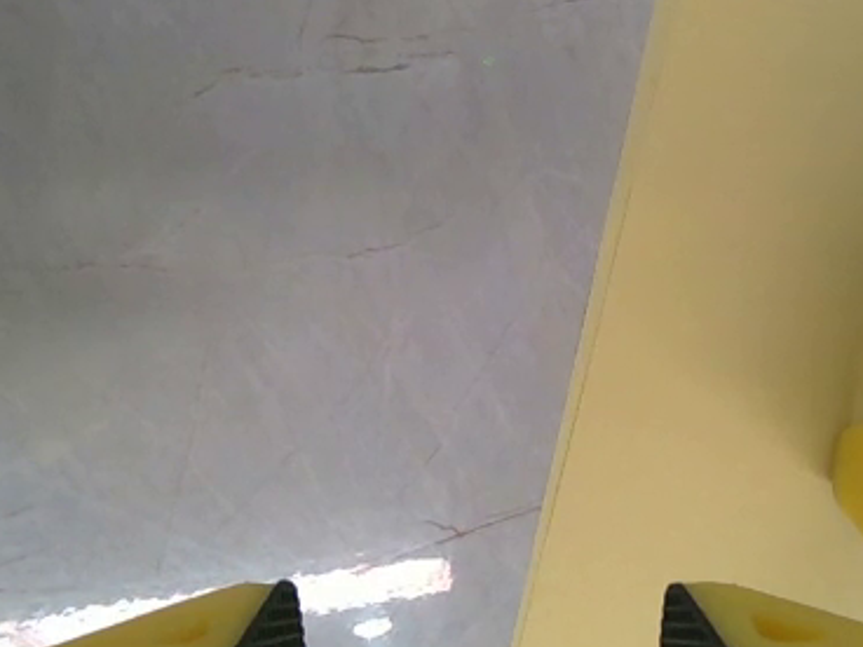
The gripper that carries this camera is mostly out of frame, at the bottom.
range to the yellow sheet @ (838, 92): 187 mm
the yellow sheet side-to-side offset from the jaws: right by 74 mm
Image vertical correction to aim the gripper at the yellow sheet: up
